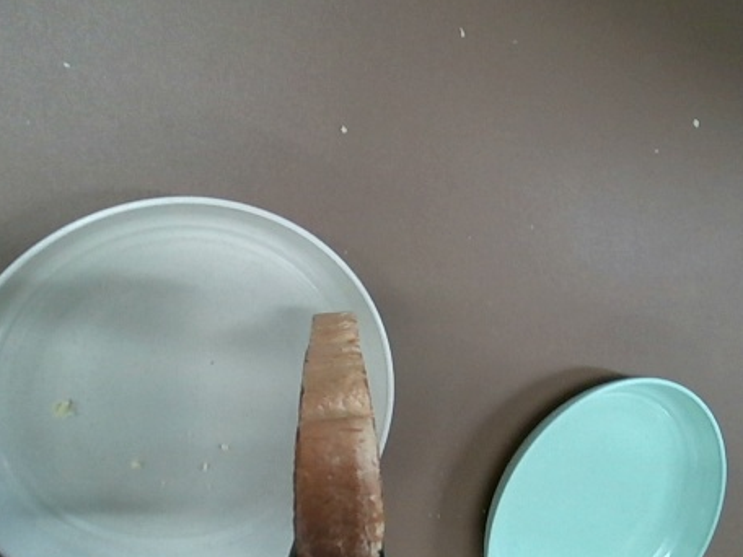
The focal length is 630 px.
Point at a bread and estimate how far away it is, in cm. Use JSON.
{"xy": [339, 520], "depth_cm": 12.4}
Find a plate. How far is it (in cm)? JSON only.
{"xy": [119, 394], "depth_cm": 30.0}
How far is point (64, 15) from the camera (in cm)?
26.2
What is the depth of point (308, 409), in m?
0.15
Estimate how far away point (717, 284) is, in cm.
45.0
